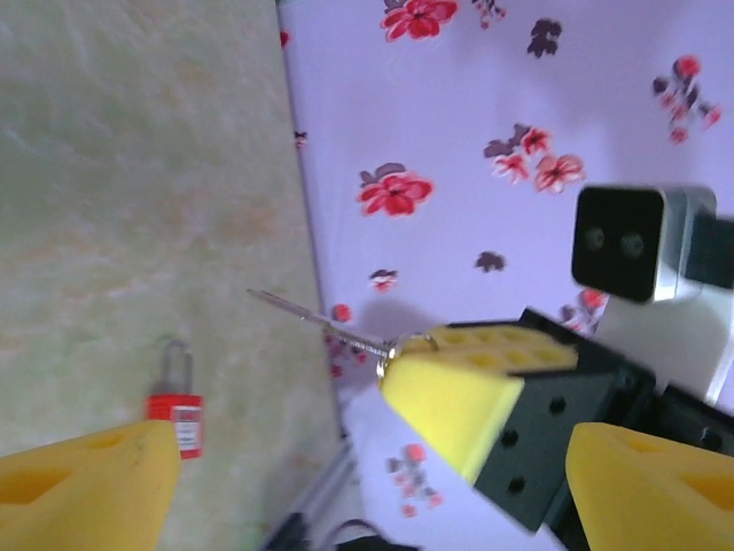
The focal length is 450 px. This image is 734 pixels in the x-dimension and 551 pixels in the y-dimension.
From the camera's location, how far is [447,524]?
0.689 metres

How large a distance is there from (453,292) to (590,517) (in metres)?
0.611

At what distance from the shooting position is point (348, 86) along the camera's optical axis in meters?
0.726

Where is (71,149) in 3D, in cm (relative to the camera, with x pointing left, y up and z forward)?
(19.2, 8.1, 29.0)

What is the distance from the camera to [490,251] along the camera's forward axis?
26.67 inches

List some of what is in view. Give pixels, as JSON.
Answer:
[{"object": "padlock", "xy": [174, 419]}, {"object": "key", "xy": [301, 310]}]

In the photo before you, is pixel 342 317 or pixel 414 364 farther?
pixel 342 317

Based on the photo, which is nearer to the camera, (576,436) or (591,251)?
(576,436)

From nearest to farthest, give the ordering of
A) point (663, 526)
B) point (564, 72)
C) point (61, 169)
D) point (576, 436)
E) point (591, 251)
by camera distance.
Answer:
1. point (663, 526)
2. point (576, 436)
3. point (591, 251)
4. point (61, 169)
5. point (564, 72)

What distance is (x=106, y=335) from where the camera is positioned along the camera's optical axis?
0.294m

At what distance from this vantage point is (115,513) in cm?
7.3

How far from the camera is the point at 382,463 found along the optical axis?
2.342 feet

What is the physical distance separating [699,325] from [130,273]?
1.090 feet

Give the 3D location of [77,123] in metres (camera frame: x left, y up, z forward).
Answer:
(0.193, 0.101, 0.298)

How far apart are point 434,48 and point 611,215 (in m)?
0.620

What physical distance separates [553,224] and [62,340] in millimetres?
610

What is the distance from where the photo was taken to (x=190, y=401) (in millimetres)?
333

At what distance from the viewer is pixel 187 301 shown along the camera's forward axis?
38.1cm
